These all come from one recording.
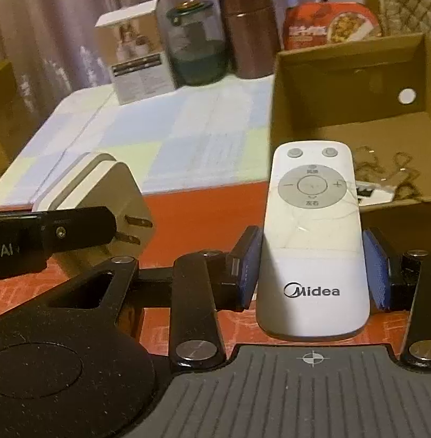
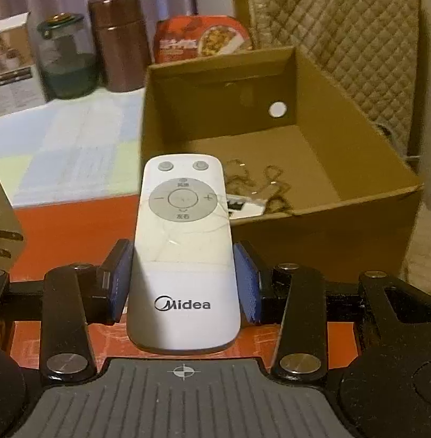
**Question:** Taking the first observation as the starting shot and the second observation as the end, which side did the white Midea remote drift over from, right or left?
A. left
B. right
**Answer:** B

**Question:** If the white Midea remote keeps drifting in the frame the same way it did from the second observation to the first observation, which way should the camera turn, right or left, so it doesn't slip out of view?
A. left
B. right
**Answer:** B

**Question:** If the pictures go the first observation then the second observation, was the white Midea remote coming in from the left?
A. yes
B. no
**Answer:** B

